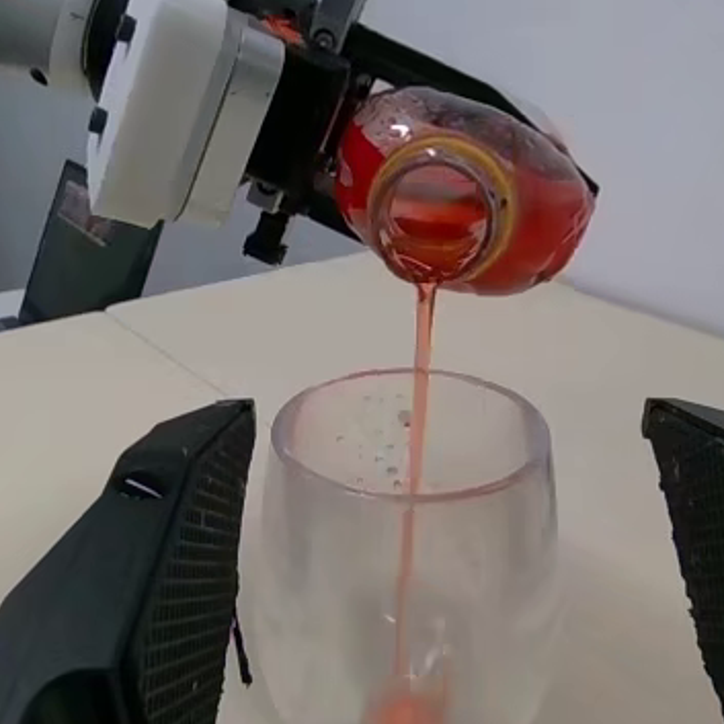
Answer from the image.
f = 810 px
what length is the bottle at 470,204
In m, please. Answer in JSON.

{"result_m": 0.059}

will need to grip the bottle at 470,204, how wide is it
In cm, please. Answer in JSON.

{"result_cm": 4.1}

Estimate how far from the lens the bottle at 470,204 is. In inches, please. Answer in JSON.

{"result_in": 6.7}

